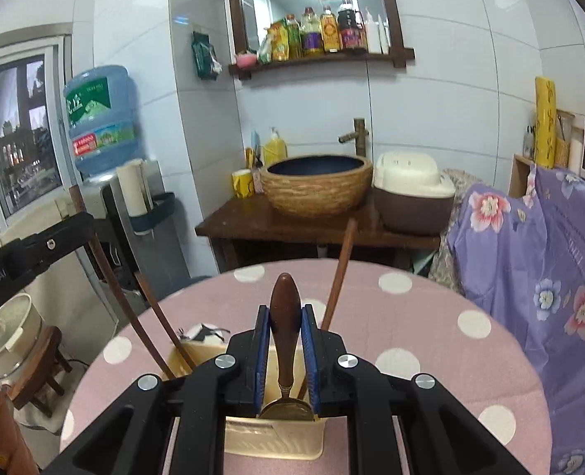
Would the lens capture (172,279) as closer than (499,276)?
No

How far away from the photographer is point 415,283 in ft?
1.563

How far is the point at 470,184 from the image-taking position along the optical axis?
0.684 metres

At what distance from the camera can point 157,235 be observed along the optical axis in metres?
0.876

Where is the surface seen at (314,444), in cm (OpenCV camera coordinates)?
(2.3, 19.7, 18.3)

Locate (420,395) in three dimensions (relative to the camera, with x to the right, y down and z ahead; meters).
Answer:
(0.039, 0.047, 0.058)

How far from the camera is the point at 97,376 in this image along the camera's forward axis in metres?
0.311

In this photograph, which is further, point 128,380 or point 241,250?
point 241,250

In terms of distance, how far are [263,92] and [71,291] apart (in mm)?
1203

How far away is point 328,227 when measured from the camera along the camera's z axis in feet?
2.419

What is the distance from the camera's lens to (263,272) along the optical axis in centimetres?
57.1

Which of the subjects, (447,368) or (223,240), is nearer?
(447,368)

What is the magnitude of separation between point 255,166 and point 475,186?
87.4 cm

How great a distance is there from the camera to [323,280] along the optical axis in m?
0.523

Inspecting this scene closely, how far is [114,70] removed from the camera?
1.856ft

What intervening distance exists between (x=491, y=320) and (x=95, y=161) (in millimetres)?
1158

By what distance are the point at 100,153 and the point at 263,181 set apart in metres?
0.579
